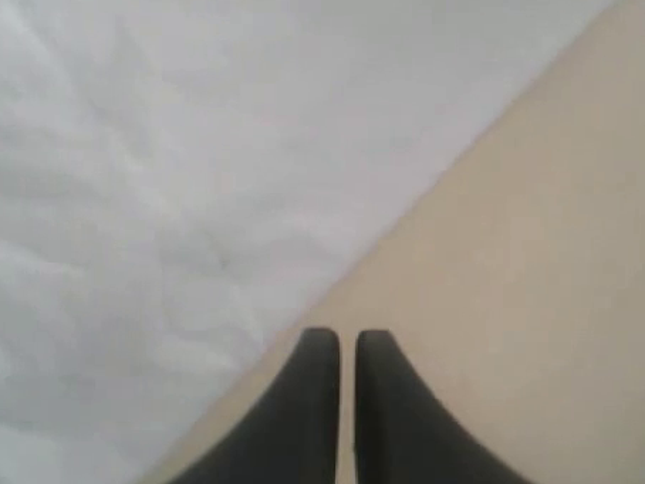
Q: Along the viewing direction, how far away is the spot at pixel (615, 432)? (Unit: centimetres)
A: 29 cm
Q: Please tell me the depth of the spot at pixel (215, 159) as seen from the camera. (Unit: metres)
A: 0.22 m
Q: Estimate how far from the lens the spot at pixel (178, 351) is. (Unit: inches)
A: 8 in
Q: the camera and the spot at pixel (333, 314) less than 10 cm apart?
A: no
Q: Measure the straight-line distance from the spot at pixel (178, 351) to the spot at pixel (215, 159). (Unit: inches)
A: 2 in
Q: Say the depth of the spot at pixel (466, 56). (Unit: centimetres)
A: 26 cm
